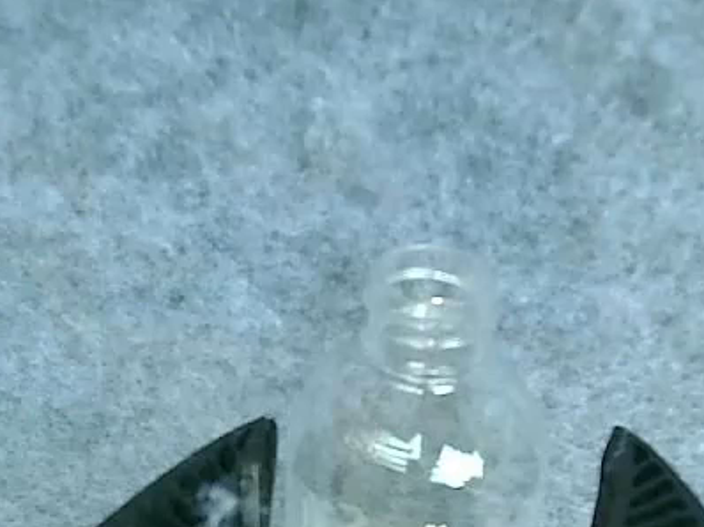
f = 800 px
what depth is the spot at pixel x=375, y=255 at
Tell me briefly.
Answer: Along the camera's viewing axis, the spot at pixel x=375, y=255 is 5.2 in out.
what depth is the spot at pixel x=545, y=6 at
Tell me briefly.
Answer: Along the camera's viewing axis, the spot at pixel x=545, y=6 is 4.4 in out.
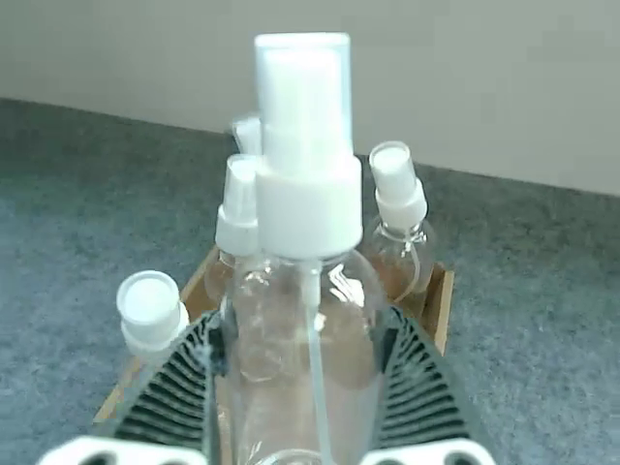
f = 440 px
what depth is the spot at pixel x=33, y=106 at
Tell me briefly.
Answer: Along the camera's viewing axis, the spot at pixel x=33, y=106 is 20.2 in out.
what depth is the spot at pixel x=70, y=310 at
Tell me briefly.
Answer: Along the camera's viewing axis, the spot at pixel x=70, y=310 is 11.9 in out.
